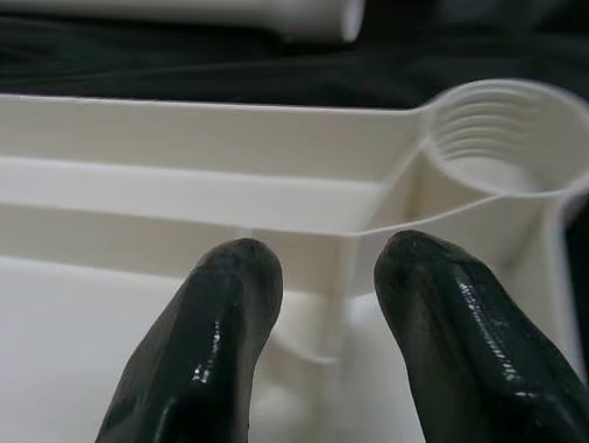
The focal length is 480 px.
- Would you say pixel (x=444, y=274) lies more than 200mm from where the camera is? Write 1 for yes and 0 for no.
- 0
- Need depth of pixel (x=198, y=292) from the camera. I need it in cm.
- Around 7.1cm.
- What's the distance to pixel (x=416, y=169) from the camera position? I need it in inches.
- Around 6.8in.
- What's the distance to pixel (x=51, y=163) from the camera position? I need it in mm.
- Around 221mm.
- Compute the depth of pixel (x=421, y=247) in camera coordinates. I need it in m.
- Around 0.084m.
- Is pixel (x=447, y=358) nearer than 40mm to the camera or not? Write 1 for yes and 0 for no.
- 0
